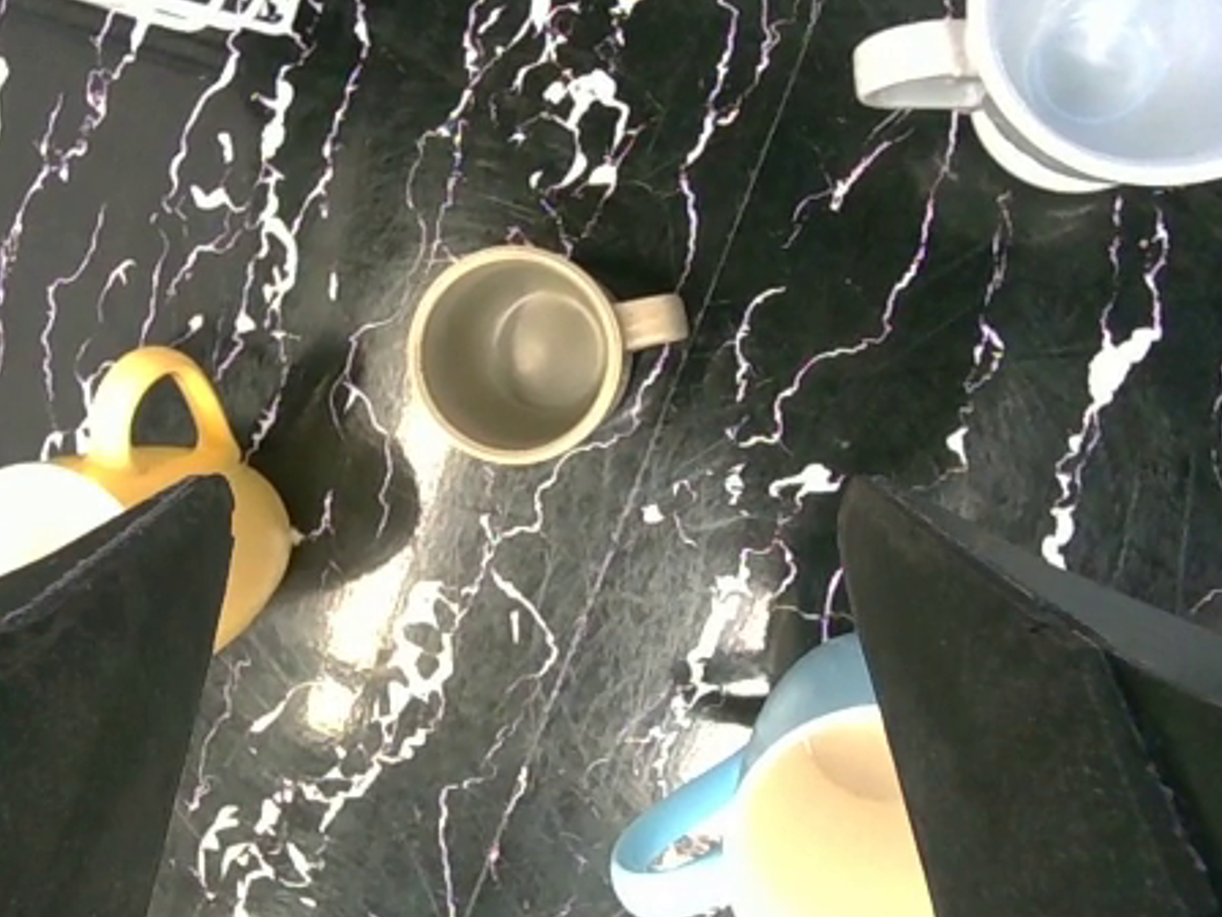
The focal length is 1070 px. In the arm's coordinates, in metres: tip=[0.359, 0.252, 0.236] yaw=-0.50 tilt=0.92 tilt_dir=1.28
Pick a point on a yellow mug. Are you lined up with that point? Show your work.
Yellow mug: at (132, 473)
Going straight down, the gripper lands at: (711, 431)
Offset right in the image ~ -0.164 m
Offset up in the image ~ -0.011 m
Image right, in the arm's axes = (cos(yaw), sin(yaw)) = (cos(-0.50), sin(-0.50)) = (0.878, -0.479)
Image up, in the arm's axes = (-sin(yaw), cos(yaw)) = (0.479, 0.878)
Move = offset right * image right + offset up * image up = -0.164 * (0.878, -0.479) + (-0.011) * (0.479, 0.878) = (-0.149, 0.069) m
Goal = tip + move = (0.359, 0.252) + (-0.149, 0.069) = (0.210, 0.321) m
Distance to move = sqrt((-0.149)**2 + 0.069**2) = 0.164 m
Lined up (within 0.02 m)? 0.164 >= 0.02, so no
